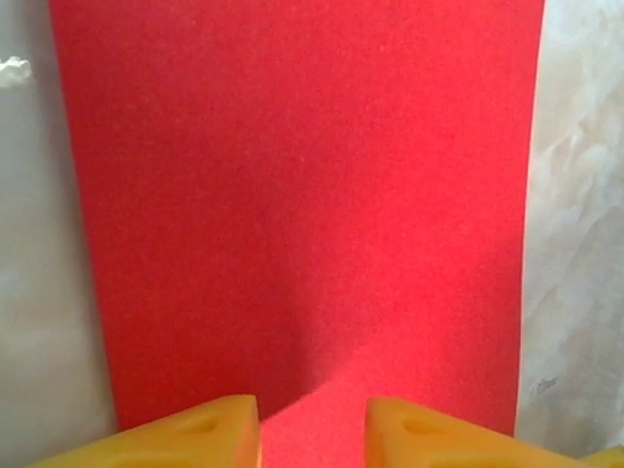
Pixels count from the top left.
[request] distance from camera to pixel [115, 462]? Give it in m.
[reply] Roughly 0.07 meters from the viewpoint.
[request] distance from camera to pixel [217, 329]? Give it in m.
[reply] Roughly 0.09 meters from the viewpoint.
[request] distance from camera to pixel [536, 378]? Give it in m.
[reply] Roughly 0.16 meters from the viewpoint.
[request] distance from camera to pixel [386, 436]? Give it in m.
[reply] Roughly 0.08 meters from the viewpoint.
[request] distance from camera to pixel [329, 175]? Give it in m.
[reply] Roughly 0.09 meters from the viewpoint.
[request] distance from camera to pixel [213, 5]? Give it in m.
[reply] Roughly 0.07 meters from the viewpoint.
